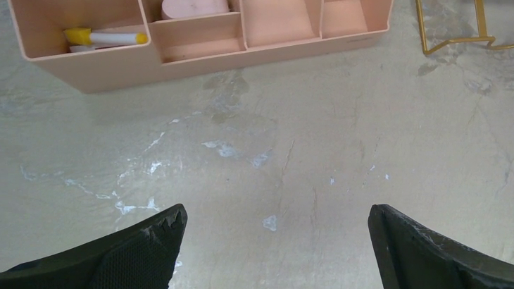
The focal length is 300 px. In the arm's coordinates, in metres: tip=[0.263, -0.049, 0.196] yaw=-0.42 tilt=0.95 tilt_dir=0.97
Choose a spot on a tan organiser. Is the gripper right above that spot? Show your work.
Tan organiser: at (287, 22)
Spot straight below the gripper: (249, 199)
Gap right in the image ≈ 0.034 m
Gap up in the image ≈ 0.189 m
Image right, in the arm's axes = (cos(yaw), sin(yaw)) = (cos(-0.42), sin(-0.42)) = (0.913, -0.408)
Image up, in the arm's axes = (-sin(yaw), cos(yaw)) = (0.408, 0.913)
Move = gap right × image right + gap up × image up = 0.034 × (0.913, -0.408) + 0.189 × (0.408, 0.913) = (0.108, 0.159) m
Target = tip + move = (0.263, -0.049) + (0.108, 0.159) = (0.371, 0.110) m
Length of the move = √(0.108² + 0.159²) = 0.192 m
Lined up (within 0.02 m)? 0.192 ≥ 0.02, so no
